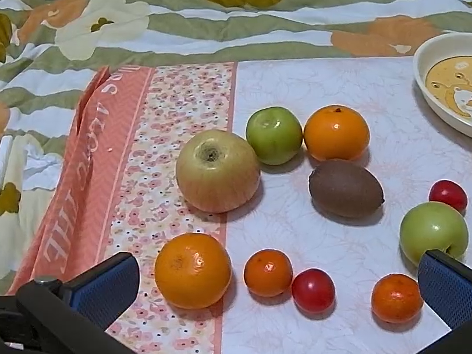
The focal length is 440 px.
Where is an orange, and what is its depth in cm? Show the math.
Position in the image: (192, 271)
Endpoints: (154, 271), (231, 271)
Size in the image = 231 − 154 = 77 px
Physical size ≈ 5.7 cm
Depth = focal length × physical size / size in the image = 440 × 5.7 / 77 = 32.6 cm
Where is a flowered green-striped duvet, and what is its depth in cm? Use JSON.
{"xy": [15, 42], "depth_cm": 97.2}
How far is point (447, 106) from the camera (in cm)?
45.7
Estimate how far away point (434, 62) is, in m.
0.506
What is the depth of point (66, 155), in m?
0.379
